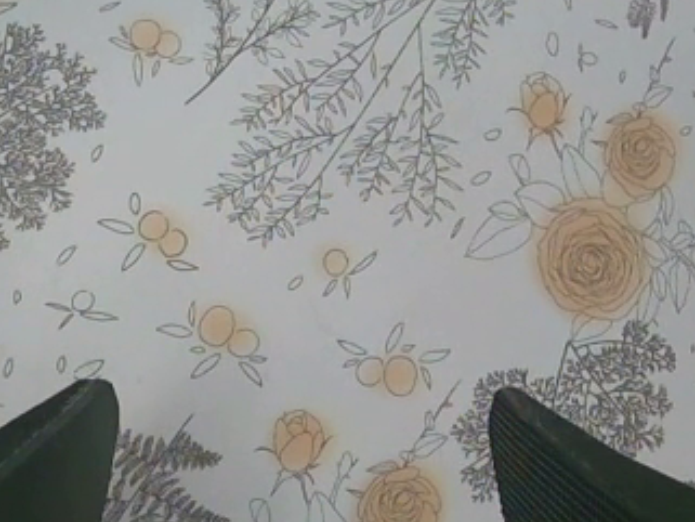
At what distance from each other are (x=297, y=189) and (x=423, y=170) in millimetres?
43

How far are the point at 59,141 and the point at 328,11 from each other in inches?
3.79

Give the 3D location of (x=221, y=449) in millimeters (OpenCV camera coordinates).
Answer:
(-39, 58, 259)

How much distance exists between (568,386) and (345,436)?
0.08 metres

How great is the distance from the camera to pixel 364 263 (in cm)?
27.5

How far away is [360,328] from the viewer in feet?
0.89

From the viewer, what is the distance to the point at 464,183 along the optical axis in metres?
0.28

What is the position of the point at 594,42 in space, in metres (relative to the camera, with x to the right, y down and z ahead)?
(0.085, -0.075, 0.301)

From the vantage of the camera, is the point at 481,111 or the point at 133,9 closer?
the point at 133,9

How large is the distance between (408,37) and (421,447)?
0.13m

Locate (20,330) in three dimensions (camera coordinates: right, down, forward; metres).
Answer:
(-0.098, 0.021, 0.250)

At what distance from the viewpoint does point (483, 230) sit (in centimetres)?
28.5

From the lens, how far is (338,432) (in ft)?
0.88

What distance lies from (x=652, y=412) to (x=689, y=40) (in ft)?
0.43

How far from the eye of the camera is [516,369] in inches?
11.12

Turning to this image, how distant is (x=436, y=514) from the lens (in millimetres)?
271

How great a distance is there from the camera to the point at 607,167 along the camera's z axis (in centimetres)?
29.7

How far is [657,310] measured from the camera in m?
0.30

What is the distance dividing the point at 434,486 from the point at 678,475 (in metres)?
0.09

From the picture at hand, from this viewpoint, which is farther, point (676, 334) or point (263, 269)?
point (676, 334)
